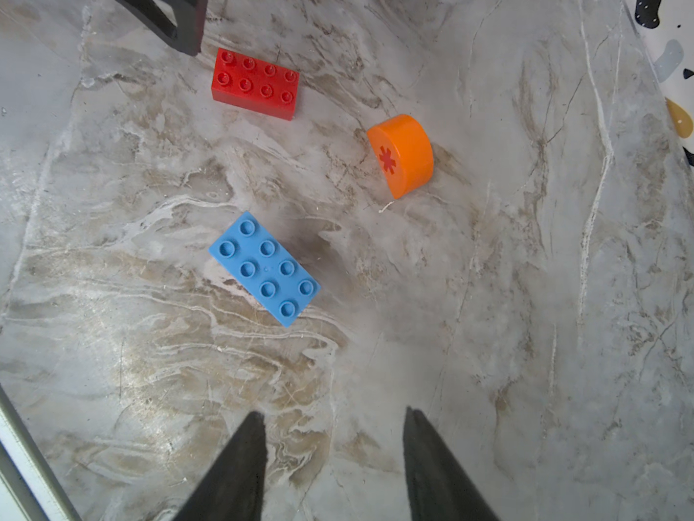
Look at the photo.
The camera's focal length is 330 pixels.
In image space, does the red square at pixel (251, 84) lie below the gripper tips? No.
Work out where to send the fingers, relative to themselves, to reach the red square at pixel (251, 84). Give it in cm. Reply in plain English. The TCP reaches the red square at pixel (251, 84) after a tool-frame translation of 6.8 cm to the left, 7.4 cm up and 21.4 cm forward.
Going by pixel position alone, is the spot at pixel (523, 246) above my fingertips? Yes.
